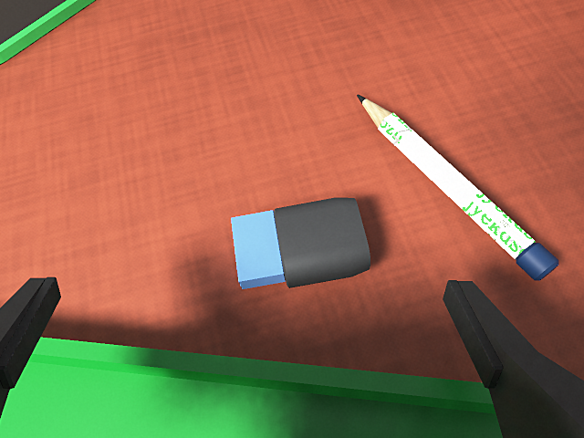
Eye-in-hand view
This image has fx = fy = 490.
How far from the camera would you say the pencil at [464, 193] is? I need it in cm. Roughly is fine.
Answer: 16 cm
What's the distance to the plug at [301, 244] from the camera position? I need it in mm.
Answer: 150 mm
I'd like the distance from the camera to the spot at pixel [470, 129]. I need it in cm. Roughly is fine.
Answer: 18 cm
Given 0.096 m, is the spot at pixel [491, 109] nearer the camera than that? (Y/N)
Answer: N
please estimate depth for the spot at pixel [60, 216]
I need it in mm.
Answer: 180 mm
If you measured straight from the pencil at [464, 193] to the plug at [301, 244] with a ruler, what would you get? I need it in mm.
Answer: 57 mm
